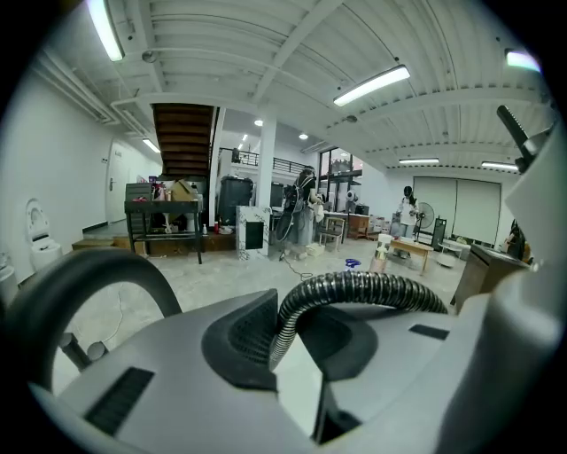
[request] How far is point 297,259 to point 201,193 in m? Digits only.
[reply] 2.39
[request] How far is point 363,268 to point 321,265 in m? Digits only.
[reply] 0.72
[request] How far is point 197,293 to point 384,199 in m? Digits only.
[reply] 6.41
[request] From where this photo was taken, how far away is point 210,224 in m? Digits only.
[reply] 2.17
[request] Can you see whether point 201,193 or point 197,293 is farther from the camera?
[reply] point 201,193
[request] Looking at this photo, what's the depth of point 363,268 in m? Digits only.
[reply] 1.90
